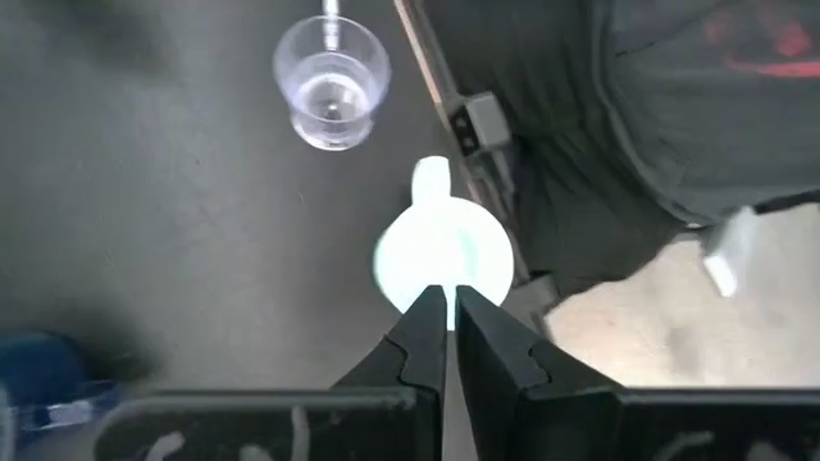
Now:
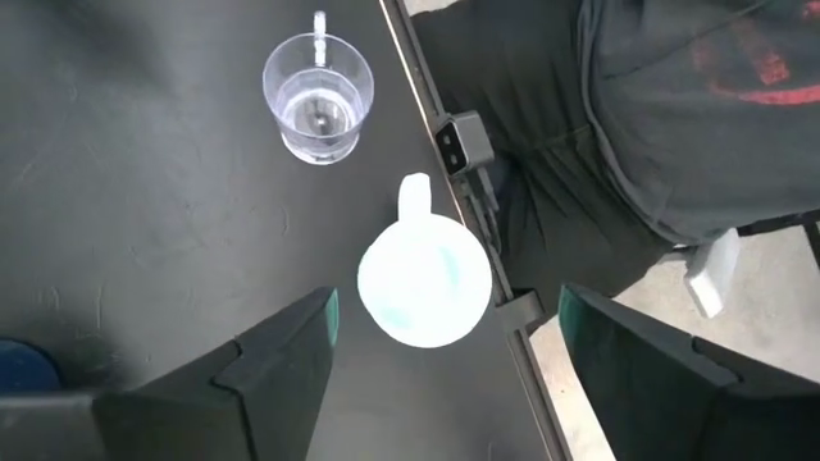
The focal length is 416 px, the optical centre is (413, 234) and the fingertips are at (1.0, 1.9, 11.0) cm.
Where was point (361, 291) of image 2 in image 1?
[377, 276]
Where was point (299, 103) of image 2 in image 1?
[311, 87]
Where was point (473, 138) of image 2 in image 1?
[488, 120]
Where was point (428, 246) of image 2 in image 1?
[447, 228]
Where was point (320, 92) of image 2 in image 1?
[332, 77]
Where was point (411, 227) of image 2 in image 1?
[430, 210]
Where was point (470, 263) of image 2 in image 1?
[490, 244]
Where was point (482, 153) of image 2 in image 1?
[497, 134]
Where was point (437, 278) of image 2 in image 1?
[457, 260]
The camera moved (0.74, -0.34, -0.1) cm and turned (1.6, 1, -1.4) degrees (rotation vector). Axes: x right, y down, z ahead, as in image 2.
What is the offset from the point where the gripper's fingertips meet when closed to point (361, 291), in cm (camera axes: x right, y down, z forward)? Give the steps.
Same point in image 1: (377, 276)
Lens distortion: small
Without the rotation = (377, 276) rotated by (-1.6, -1, 1.4) degrees = (368, 287)
Shift in x = 368 - 361 = 7 px, too small to triangulate
Depth by eye ≈ 30.8 cm
Right of the camera = (x - centre x) * depth / focal length = (361 - 413) * 30.8 / 416 = -3.9 cm
Down from the camera = (y - centre y) * depth / focal length = (291 - 234) * 30.8 / 416 = 4.2 cm
From the fingertips = (right, down, depth) - fingertips = (-3.9, 4.2, 30.8) - (1.0, 1.9, 11.0) = (-4.9, 2.3, 19.8) cm
Would closing now pinch that exact spot? no
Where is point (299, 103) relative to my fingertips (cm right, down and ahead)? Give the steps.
Same point in image 1: (311, 87)
Lens distortion: small
Without the rotation = (311, 87) rotated by (-1.6, -1, 1.4) degrees = (308, 97)
Shift in x = 308 - 299 = 9 px, too small to triangulate
Depth by eye ≈ 31.2 cm
Right of the camera ≈ -8.6 cm
Down from the camera ≈ -10.0 cm
From the fingertips = (right, down, depth) - fingertips = (-8.6, -10.0, 31.2) - (1.0, 1.9, 11.0) = (-9.6, -11.9, 20.2) cm
Would closing now pinch that exact spot? no
